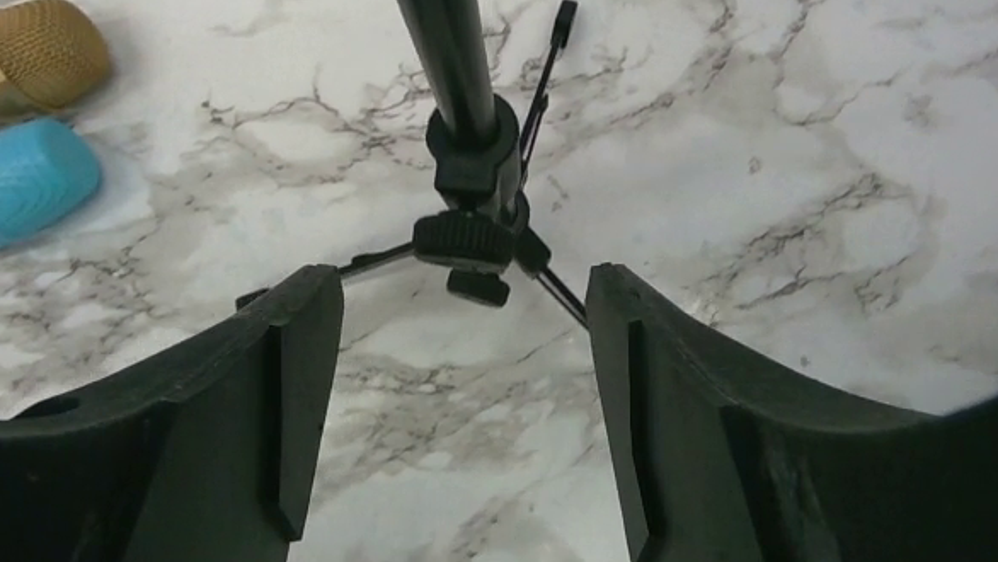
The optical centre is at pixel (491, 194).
Prompt: Taking the point where the gripper's fingers meet when closed as the origin, give the x, y, z location of the gold microphone in millimetres along the camera axes, x right, y down, z forward.
Response: (-188, -76, 127)

